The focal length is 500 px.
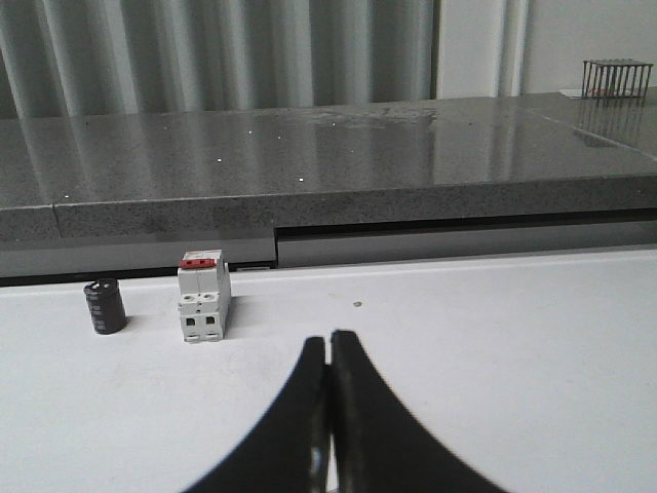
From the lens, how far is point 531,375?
0.406m

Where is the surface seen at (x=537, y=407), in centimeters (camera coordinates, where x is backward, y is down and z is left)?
(-37.5, 12.7, -15.6)

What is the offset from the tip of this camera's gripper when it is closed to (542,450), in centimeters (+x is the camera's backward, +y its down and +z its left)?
(-22.2, 11.1, -14.1)

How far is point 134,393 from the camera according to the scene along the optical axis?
0.406 m

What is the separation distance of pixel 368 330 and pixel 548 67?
0.863m

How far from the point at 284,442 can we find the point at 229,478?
1.1 cm

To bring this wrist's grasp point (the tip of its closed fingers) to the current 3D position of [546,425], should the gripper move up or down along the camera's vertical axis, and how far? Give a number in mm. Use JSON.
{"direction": "down", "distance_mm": 102}

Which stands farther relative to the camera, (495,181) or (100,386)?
(495,181)

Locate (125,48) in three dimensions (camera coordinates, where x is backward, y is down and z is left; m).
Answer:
(-0.992, -0.361, 0.388)

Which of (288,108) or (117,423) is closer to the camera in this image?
(117,423)

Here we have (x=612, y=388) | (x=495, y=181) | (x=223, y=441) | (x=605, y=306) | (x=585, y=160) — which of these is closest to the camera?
(x=223, y=441)

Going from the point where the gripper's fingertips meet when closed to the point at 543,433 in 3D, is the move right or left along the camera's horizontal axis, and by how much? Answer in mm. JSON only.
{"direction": "right", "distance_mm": 147}

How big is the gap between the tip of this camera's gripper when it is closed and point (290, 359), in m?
0.332

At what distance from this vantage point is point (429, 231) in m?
0.588

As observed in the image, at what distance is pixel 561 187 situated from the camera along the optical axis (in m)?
0.557

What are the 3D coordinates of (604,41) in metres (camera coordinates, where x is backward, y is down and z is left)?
(-1.062, -0.402, -0.580)

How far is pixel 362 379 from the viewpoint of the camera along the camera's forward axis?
90 mm

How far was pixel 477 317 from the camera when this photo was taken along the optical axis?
0.485 meters

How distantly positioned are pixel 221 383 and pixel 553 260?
0.400m

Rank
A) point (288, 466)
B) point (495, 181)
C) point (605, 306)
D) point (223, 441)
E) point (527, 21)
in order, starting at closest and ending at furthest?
point (288, 466) < point (223, 441) < point (605, 306) < point (495, 181) < point (527, 21)

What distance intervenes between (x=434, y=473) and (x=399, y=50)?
1073 millimetres

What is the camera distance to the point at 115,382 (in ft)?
1.373

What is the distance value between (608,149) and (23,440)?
0.697 m

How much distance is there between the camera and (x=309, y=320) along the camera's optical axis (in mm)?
491

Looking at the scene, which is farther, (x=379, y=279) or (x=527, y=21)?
(x=527, y=21)

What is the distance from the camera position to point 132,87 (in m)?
1.024

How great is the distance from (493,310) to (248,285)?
0.258 meters
